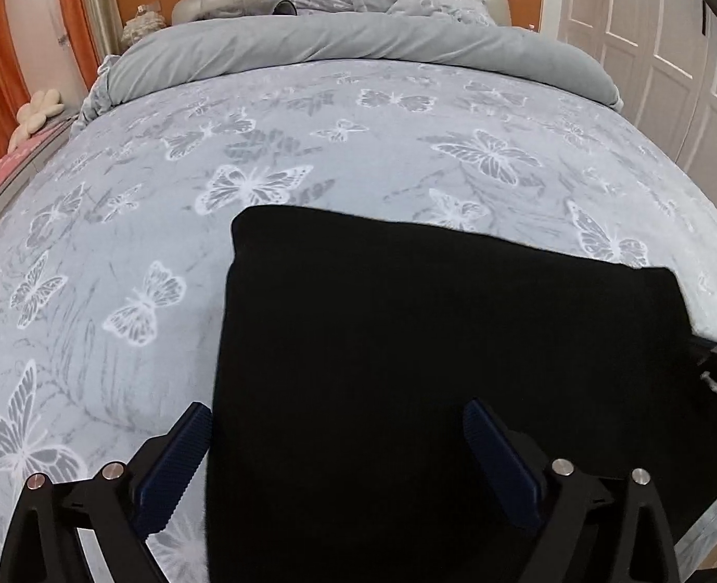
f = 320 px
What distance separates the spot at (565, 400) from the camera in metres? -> ~0.139 metres
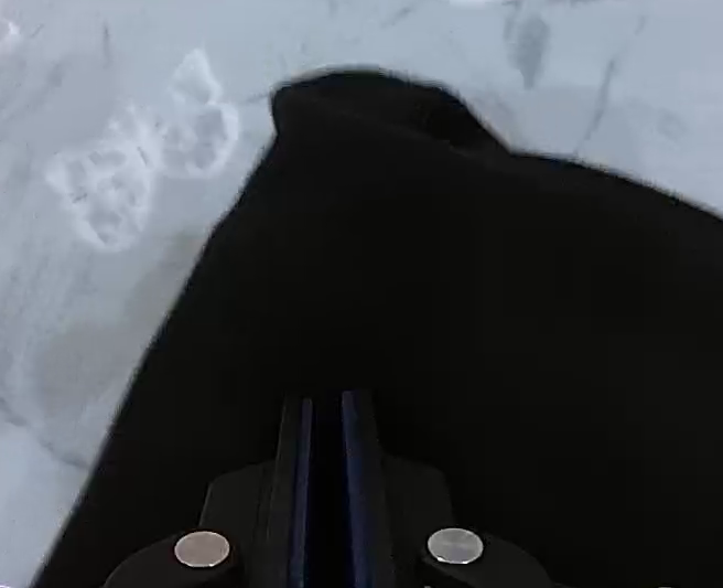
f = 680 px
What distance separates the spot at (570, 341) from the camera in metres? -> ~0.129 metres
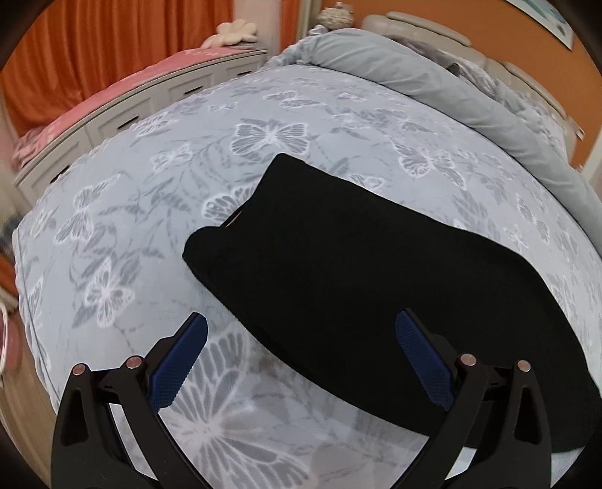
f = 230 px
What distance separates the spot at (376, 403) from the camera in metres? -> ~0.130 metres
